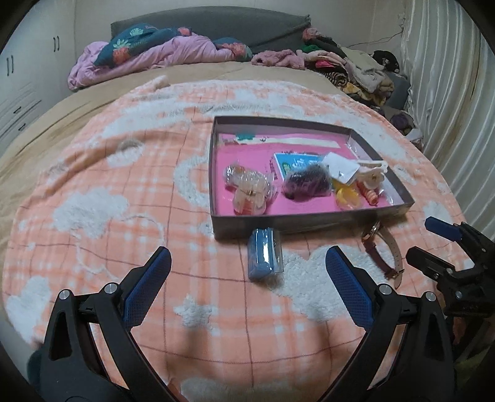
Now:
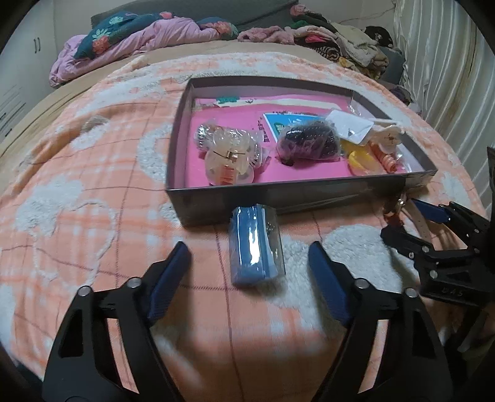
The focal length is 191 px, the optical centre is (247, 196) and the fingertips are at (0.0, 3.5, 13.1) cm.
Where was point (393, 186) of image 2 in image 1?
[370, 216]
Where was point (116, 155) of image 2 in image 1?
[155, 178]
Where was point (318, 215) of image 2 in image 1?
[309, 236]
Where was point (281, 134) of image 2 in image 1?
[287, 174]
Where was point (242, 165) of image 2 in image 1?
[259, 200]
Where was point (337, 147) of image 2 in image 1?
[328, 185]
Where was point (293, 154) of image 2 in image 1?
[294, 191]
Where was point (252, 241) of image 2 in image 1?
[265, 250]
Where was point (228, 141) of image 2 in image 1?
[249, 182]
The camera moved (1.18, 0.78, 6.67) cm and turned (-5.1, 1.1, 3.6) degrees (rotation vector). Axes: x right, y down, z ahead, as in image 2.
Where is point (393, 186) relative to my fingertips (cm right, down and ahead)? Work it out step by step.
Match in image 1: (370, 216)
Lens distortion: too large to triangulate
Depth ≈ 14.4 cm
Right of the camera ≈ 14.2 cm
Down from the camera ≈ -1.1 cm
From the fingertips = (right, down, depth) - fingertips = (14.2, -1.1, 14.4) - (0.0, 3.5, 13.1) = (14.2, -4.6, 1.3) cm
Between the fingers? no
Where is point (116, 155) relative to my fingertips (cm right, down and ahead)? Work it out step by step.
Match in image 1: (155, 178)
Lens distortion: too large to triangulate
Depth ≈ 17.5 cm
Right of the camera ≈ -14.7 cm
Down from the camera ≈ -4.7 cm
From the fingertips = (right, down, depth) - fingertips = (-14.7, -4.7, 17.5) - (0.0, 3.5, 13.1) = (-14.7, -8.2, 4.4) cm
Between the fingers? no
